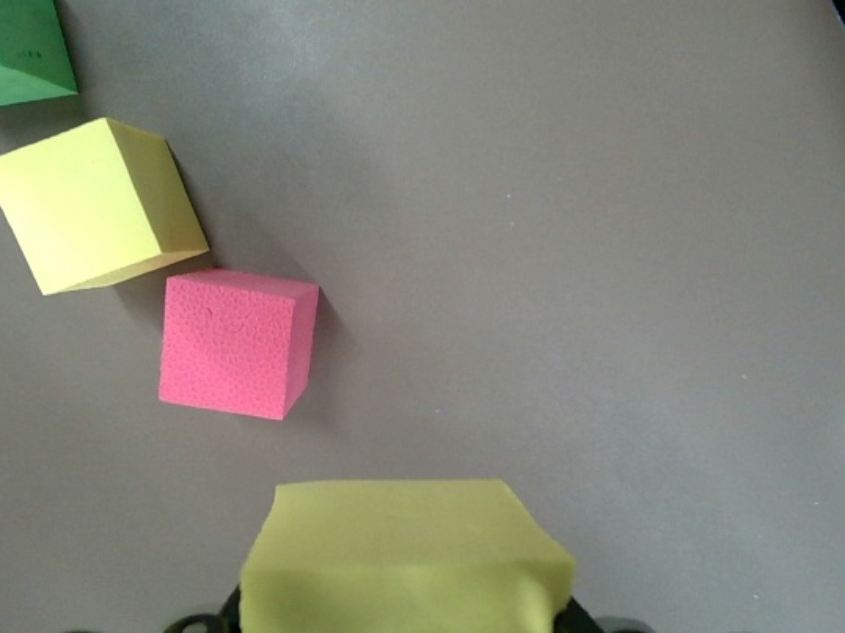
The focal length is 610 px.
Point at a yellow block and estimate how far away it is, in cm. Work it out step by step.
Pixel: (95, 201)
Edge pixels: (16, 234), (178, 175)
Span in pixels = √((178 − 16)² + (234 − 175)²) = 172 px
Actual span ≈ 8.0 cm
Distance = focal length × actual span / span in pixels = 610 × 8.0 / 172 = 28.4 cm
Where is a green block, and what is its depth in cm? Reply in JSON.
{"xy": [0, 43], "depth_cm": 26.1}
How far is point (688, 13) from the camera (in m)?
0.312
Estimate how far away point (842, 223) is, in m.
0.339
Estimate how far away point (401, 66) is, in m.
0.314
